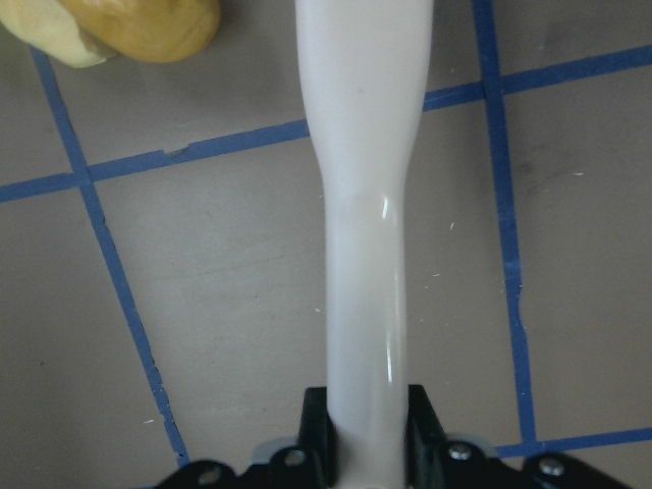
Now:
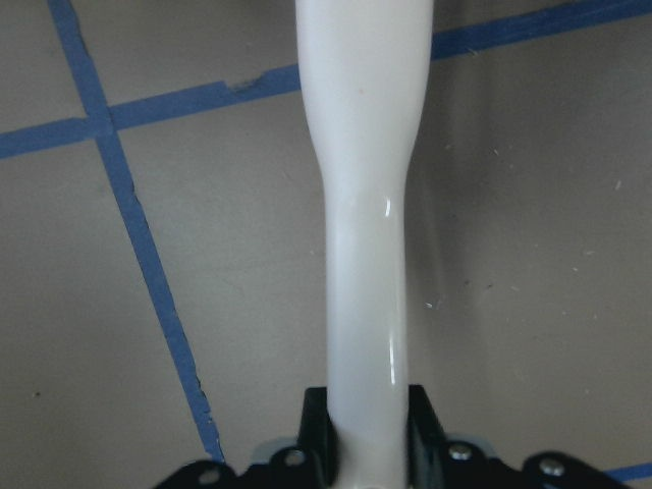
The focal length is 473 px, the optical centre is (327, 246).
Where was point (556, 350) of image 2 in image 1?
[418, 349]
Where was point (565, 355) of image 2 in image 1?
[426, 352]
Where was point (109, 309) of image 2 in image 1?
[90, 304]
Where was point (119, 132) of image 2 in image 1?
[95, 183]
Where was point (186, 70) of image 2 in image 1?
[137, 143]
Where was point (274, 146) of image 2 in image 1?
[198, 193]
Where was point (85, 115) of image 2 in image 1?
[72, 171]
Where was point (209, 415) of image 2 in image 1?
[162, 385]
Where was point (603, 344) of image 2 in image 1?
[455, 346]
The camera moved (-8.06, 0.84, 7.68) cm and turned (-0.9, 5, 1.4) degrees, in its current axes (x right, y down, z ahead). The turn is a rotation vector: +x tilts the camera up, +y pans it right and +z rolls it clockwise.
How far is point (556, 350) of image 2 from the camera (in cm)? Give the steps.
Same point in image 1: (418, 349)
Lens distortion: small
Without the rotation = (418, 349) rotated by (0.9, -5, -1.4) degrees = (378, 338)
Shift in x = 378 - 556 = -178 px
Pixels from centre = 378 - 327 = 51 px
Depth = (focal length * move right - pixels from centre * move ahead) / shift = (473 * (-8.06) - 51 * 7.68) / (-178) = (-3812.38 - 391.68) / (-178) = -4204.06 / (-178) = 23.6 cm
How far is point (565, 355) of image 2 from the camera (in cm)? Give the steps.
Same point in image 1: (426, 352)
Lens distortion: small
Without the rotation = (426, 352) rotated by (0.9, -5, -1.4) degrees = (386, 341)
Shift in x = 386 - 565 = -179 px
Pixels from centre = 386 - 327 = 59 px
Depth = (focal length * move right - pixels from centre * move ahead) / shift = (473 * (-8.06) - 59 * 7.68) / (-179) = (-3812.38 - 453.12) / (-179) = -4265.5 / (-179) = 23.8 cm
